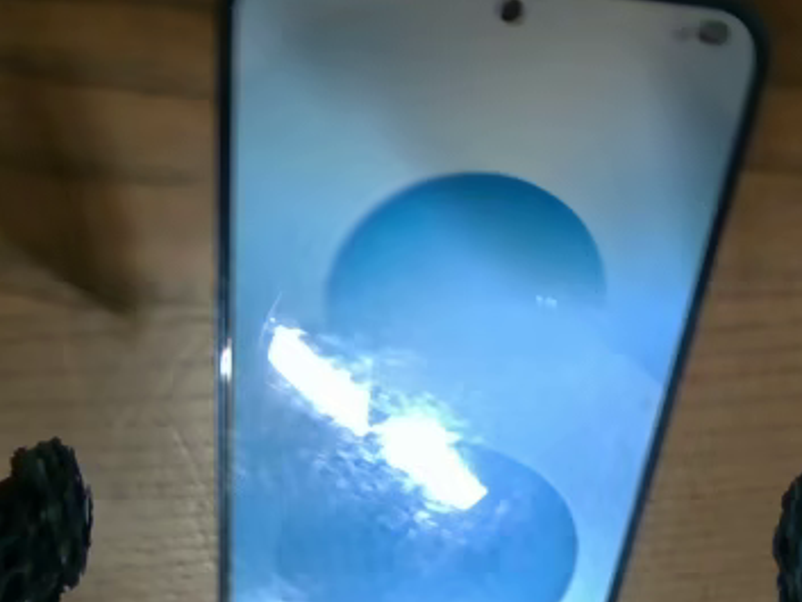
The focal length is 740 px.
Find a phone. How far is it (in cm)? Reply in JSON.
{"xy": [485, 119], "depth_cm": 10.3}
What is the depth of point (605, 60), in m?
0.102
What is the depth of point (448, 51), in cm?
9.9
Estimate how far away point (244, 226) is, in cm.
10.6
